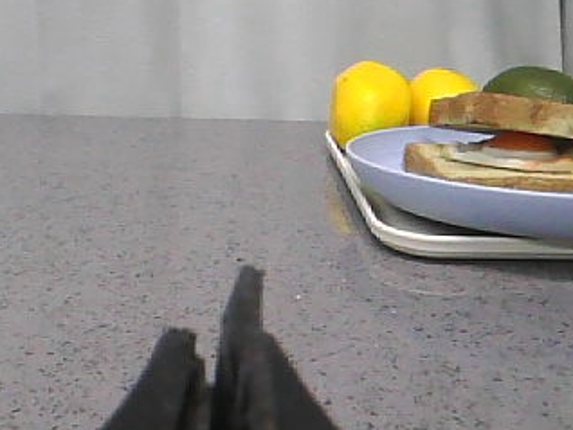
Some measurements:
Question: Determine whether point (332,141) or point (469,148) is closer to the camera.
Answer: point (469,148)

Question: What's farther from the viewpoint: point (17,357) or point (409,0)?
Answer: point (409,0)

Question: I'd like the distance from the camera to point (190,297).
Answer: roughly 420 mm

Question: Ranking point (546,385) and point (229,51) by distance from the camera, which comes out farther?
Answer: point (229,51)

